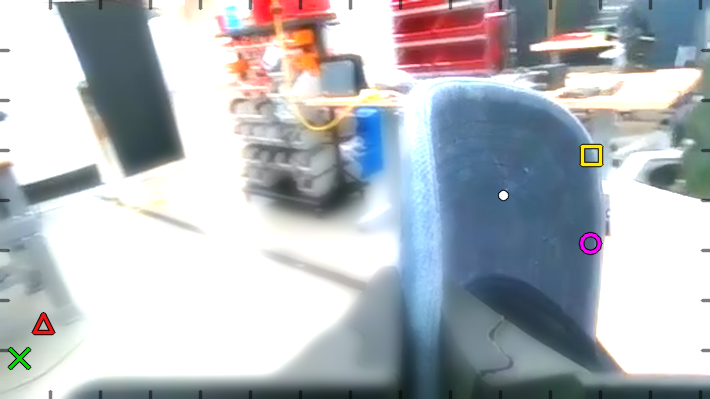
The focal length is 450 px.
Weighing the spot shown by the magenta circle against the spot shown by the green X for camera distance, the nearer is the spot shown by the magenta circle.
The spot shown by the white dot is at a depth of 0.16 meters.
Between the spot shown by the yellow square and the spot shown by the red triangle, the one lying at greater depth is the spot shown by the red triangle.
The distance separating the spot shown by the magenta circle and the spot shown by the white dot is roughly 0.04 meters.
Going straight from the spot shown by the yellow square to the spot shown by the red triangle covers 2.69 meters.
